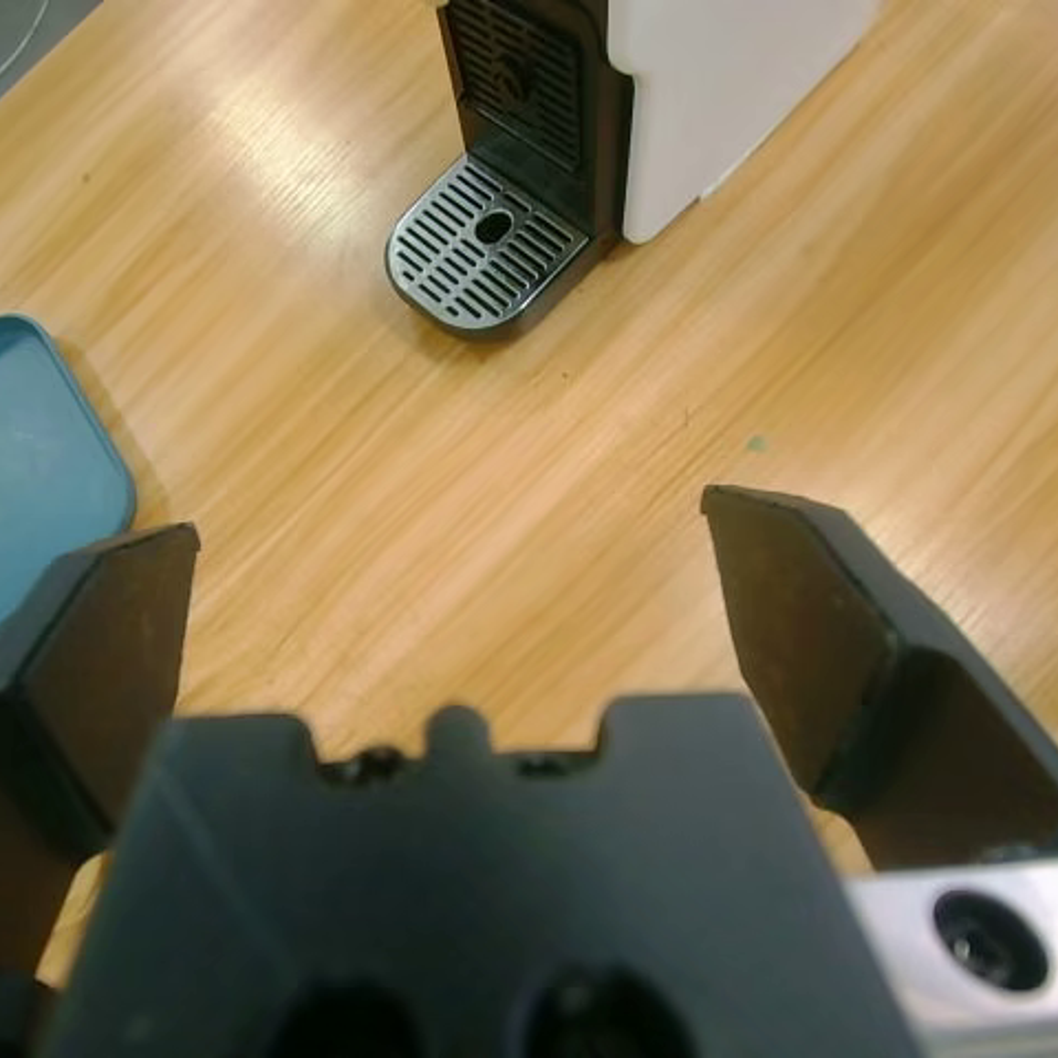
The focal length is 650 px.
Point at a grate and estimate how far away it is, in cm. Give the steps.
Location: (474, 252)
Edges: (423, 308), (526, 197)
Size in the image = √((526 - 423)² + (308 - 197)²) = 151 px
Physical size ≈ 7.3 cm
Depth = focal length × physical size / size in the image = 650 × 7.3 / 151 = 31.4 cm
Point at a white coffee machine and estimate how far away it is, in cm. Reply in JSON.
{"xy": [607, 111], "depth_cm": 24.1}
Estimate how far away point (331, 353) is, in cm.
34.5
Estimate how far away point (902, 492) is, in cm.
27.9
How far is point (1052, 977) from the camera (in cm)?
4.2
